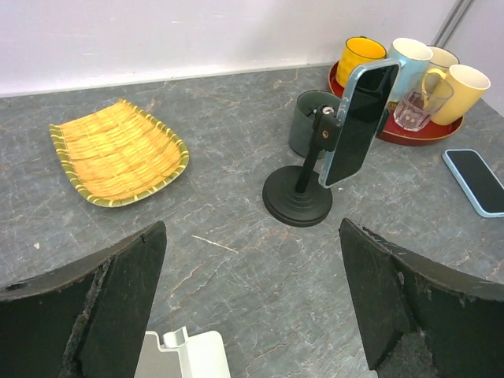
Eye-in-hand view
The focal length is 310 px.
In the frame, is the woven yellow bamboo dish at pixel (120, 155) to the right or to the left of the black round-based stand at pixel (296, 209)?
left
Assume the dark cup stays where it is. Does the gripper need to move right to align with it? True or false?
true
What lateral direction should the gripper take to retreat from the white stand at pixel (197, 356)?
right
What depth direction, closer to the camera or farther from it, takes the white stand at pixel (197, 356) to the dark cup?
farther
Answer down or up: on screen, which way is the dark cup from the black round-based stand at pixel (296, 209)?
up
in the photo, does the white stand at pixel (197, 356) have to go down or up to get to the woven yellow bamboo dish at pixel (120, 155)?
up
